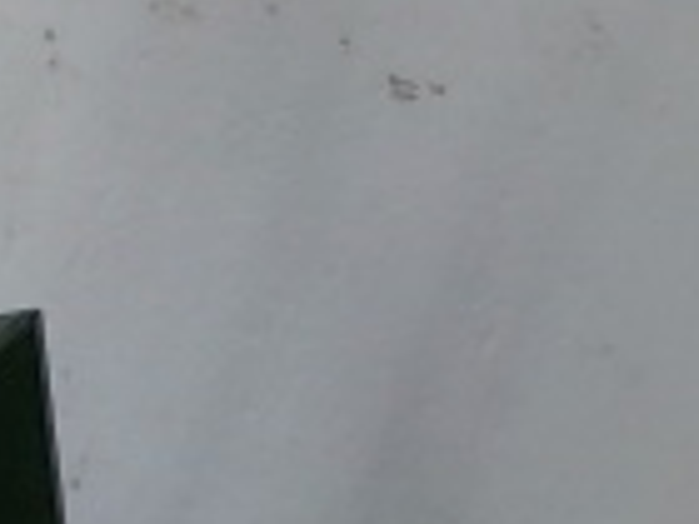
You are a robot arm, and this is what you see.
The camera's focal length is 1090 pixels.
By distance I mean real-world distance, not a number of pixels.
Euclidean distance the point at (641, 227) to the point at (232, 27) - 13 centimeters
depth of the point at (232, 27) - 31 centimeters
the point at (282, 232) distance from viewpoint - 31 centimeters
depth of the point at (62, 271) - 31 centimeters
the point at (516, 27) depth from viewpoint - 30 centimeters
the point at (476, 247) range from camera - 30 centimeters
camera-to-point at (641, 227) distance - 29 centimeters
